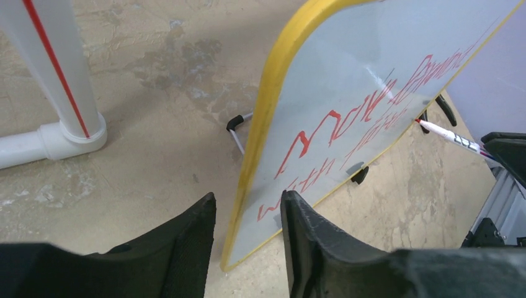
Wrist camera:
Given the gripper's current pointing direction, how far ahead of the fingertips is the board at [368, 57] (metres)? Approx. 0.034 metres
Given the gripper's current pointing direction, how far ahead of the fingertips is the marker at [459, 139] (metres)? Approx. 0.112 metres
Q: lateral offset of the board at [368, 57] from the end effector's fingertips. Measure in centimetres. Right: 5.5 centimetres
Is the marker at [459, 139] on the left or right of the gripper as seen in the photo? Right
